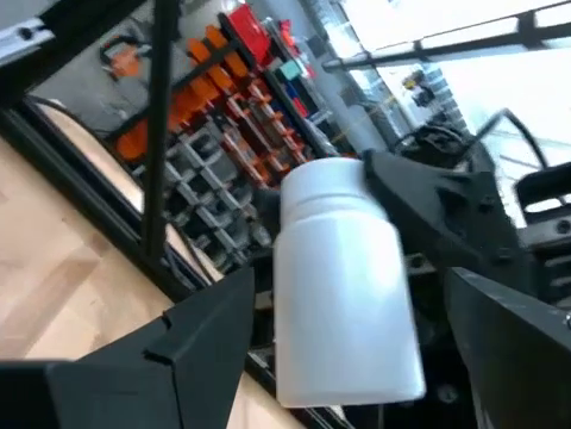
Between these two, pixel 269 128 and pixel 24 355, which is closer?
pixel 24 355

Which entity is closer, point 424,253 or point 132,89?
point 424,253

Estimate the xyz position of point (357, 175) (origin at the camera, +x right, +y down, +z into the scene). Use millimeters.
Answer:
(26, -14, 136)

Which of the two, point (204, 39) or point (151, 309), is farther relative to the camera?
point (204, 39)

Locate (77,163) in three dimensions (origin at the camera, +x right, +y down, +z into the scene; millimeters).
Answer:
(-250, -61, 482)

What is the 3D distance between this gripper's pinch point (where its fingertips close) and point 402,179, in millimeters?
53

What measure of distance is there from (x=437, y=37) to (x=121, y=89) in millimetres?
2495

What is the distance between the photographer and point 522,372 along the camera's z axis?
0.069 m

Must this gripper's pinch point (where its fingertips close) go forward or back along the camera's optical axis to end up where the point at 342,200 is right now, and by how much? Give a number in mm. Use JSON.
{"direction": "forward", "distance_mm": 21}

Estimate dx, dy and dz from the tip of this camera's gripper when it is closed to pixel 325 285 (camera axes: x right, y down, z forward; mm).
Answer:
(-6, 2, 9)

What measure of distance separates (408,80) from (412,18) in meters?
0.797

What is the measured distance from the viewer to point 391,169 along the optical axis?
140 millimetres

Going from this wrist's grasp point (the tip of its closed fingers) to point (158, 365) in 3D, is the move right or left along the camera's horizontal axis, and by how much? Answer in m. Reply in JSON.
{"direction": "left", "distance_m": 0.037}

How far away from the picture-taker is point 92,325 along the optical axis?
1.153 feet

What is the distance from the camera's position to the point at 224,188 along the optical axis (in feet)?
8.530

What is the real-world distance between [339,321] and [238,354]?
0.034 m

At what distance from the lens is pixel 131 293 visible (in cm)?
43.7

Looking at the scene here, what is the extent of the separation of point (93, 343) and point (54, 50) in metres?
0.296

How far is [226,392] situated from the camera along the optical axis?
0.084 meters

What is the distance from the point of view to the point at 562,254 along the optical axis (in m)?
0.154

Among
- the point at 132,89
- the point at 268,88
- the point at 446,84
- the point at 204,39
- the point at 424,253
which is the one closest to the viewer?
the point at 424,253

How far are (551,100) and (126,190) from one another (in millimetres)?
3228

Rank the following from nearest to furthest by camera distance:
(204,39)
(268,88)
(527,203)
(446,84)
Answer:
1. (527,203)
2. (268,88)
3. (204,39)
4. (446,84)

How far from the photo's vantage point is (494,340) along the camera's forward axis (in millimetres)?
78

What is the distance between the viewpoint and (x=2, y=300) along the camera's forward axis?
0.962 feet

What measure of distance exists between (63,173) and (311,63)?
4.069 metres

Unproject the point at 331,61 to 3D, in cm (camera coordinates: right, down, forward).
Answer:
(50.2, -165.0, 412.9)
